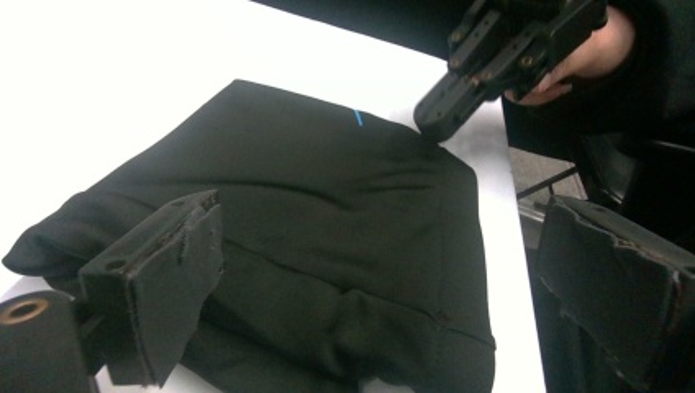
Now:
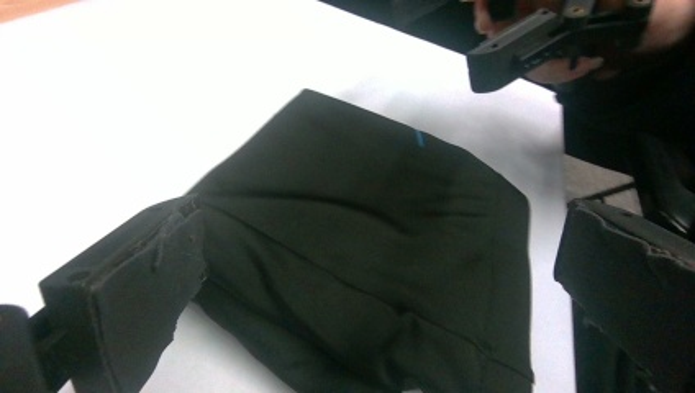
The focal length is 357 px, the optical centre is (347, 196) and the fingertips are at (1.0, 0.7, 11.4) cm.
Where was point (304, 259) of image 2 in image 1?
[232, 244]
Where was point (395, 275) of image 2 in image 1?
[337, 252]
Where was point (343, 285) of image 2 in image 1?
[276, 267]
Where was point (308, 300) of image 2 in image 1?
[237, 287]
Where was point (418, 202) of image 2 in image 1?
[360, 178]
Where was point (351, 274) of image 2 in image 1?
[287, 255]
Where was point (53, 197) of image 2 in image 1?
out of view
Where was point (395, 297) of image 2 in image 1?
[337, 274]
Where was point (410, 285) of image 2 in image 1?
[354, 261]
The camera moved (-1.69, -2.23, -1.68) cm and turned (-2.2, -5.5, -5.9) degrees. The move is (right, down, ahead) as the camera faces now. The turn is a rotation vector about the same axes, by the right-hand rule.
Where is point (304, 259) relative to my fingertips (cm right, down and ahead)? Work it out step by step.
Match in image 1: (232, 244)
Lens distortion: small
Corrected for the turn = (232, 244) rotated by (2.2, 5.5, 5.9) degrees = (266, 219)
Parallax in y = 219 - 259 = -40 px
Pixels from centre = 219 - 196 = 23 px
Depth = (focal length * move down - pixels from centre * move ahead) / parallax = (357 * (-2.23) - 23 * (-1.68)) / (-40) = (-796.11 - (-38.64)) / (-40) = -757.47 / (-40) = 18.9 cm
Right of the camera = (x - centre x) * depth / focal length = (304 - 347) * 18.9 / 357 = -2.3 cm
Down from the camera = (y - centre y) * depth / focal length = (259 - 196) * 18.9 / 357 = 3.3 cm
Offset = (right, down, depth) - fingertips = (-2.3, 3.3, 18.9) - (1.0, 0.7, 11.4) = (-3.3, 2.6, 7.5) cm
If I closed now, would that point be between the fingertips? no
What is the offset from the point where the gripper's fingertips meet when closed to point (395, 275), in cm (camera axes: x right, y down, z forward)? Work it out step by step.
Match in image 1: (337, 252)
Lens distortion: small
Corrected for the turn = (337, 252) rotated by (2.2, 5.5, 5.9) degrees = (366, 239)
Parallax in y = 239 - 275 = -36 px
Pixels from centre = 239 - 196 = 43 px
Depth = (focal length * move down - pixels from centre * move ahead) / parallax = (357 * (-2.23) - 43 * (-1.68)) / (-36) = (-796.11 - (-72.24)) / (-36) = -723.87 / (-36) = 20.1 cm
Right of the camera = (x - centre x) * depth / focal length = (395 - 347) * 20.1 / 357 = 2.7 cm
Down from the camera = (y - centre y) * depth / focal length = (275 - 196) * 20.1 / 357 = 4.4 cm
Offset = (right, down, depth) - fingertips = (2.7, 4.4, 20.1) - (1.0, 0.7, 11.4) = (1.7, 3.7, 8.7) cm
If I closed now, would that point be between the fingertips? no
